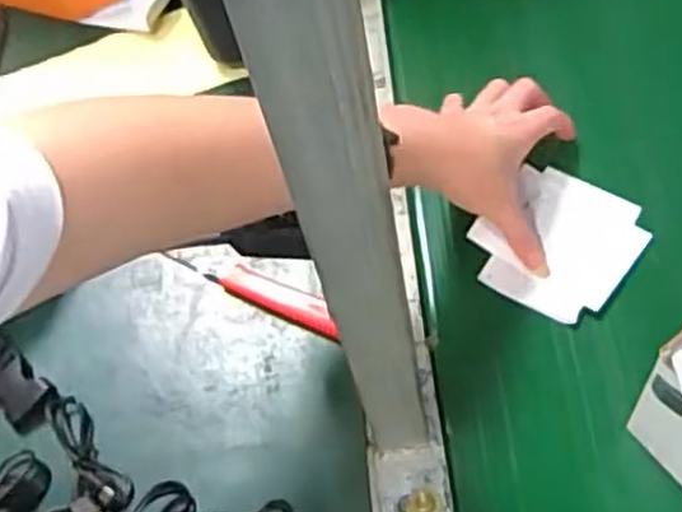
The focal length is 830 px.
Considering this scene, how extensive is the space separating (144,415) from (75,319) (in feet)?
0.266

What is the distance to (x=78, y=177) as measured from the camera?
30.4cm

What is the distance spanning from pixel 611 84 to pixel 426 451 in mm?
423

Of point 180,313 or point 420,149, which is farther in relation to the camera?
point 180,313

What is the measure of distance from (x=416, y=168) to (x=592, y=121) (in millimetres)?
353

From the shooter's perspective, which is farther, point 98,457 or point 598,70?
point 598,70

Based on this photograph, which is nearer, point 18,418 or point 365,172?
point 365,172

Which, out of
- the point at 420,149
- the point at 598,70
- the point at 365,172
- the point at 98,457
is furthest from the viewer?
the point at 598,70

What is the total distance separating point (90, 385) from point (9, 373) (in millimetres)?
46

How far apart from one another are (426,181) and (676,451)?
0.653ft

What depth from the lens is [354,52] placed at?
207 millimetres

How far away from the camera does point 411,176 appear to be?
449mm

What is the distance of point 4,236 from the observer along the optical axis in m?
0.271

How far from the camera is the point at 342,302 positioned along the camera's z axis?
0.317 meters

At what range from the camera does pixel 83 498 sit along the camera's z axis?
18.83 inches

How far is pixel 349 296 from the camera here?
0.313 meters

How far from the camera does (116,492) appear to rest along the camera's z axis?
18.81 inches

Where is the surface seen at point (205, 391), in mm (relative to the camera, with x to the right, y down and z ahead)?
(-75, 80, 504)

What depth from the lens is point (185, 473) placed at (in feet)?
1.559

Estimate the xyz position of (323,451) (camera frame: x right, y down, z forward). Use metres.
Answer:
(-0.007, 0.112, 0.475)

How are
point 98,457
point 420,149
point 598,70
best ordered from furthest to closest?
point 598,70, point 98,457, point 420,149

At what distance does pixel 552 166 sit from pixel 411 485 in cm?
24.2

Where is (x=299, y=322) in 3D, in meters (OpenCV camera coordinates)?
(-0.022, 0.042, 0.517)
